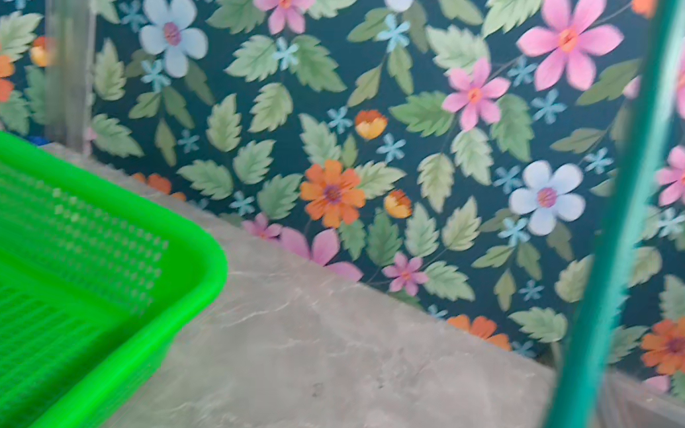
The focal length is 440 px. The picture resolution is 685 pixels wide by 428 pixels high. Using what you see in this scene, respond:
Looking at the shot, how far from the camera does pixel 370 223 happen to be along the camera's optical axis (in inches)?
24.44

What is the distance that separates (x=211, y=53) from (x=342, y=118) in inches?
7.15

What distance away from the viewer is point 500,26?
0.503 meters

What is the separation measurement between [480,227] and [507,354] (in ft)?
0.535

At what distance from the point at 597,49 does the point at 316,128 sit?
0.348 meters

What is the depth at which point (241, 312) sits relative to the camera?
18.50 inches

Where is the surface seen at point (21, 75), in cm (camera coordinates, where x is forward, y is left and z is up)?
(61.9, 38.2, 15.3)

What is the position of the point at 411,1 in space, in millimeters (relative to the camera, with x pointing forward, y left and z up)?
(524, -83, 225)

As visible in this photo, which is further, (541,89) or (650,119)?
(541,89)

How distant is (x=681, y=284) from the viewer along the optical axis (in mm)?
515

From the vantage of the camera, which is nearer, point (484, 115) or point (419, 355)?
point (419, 355)

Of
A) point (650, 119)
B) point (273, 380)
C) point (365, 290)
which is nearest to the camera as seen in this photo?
point (650, 119)

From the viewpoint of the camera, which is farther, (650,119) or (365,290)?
(365,290)

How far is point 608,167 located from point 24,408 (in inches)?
23.36

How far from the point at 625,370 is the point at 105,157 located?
31.60 inches

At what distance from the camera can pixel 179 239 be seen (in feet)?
1.233

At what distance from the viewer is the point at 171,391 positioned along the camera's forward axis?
1.201ft

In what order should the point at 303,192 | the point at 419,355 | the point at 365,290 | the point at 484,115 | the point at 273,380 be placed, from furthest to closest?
the point at 303,192
the point at 365,290
the point at 484,115
the point at 419,355
the point at 273,380

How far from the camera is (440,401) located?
442 mm

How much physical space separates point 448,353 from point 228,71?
1.428 ft

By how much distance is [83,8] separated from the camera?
633 millimetres

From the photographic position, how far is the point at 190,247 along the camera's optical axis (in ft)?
1.217

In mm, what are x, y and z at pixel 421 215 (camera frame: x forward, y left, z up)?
(596, -109, -4)
